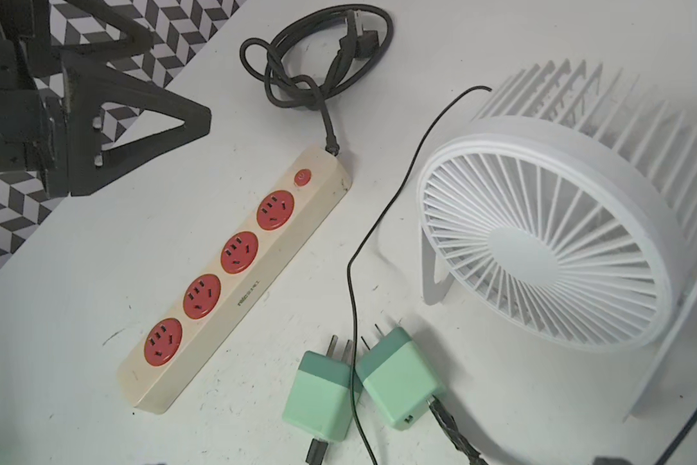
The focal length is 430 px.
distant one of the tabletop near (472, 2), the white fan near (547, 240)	The tabletop.
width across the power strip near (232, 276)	2.0 inches.
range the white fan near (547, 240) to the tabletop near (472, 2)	13.3 inches.
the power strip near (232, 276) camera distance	14.0 inches.
